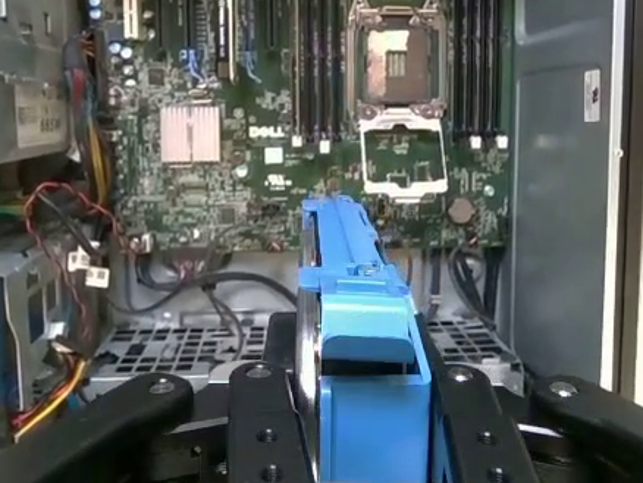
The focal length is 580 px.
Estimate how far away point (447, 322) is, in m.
0.465
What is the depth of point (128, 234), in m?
0.441
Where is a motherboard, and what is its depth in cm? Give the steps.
Location: (300, 24)
Edge pixels: (99, 50), (509, 41)
Apparent size = sqrt((509 - 99)^2 + (50 - 41)^2) = 410 px
True size: about 30.7 cm
Depth = focal length * true size / apparent size = 580 * 30.7 / 410 = 43.4 cm
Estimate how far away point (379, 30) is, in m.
0.433
